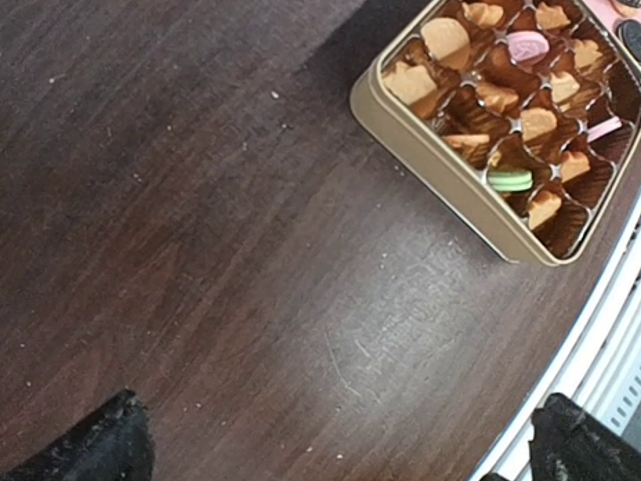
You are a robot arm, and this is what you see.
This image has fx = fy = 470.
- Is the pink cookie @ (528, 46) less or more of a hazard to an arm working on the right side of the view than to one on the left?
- more
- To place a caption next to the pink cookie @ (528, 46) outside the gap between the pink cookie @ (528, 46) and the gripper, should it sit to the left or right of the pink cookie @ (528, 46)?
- right
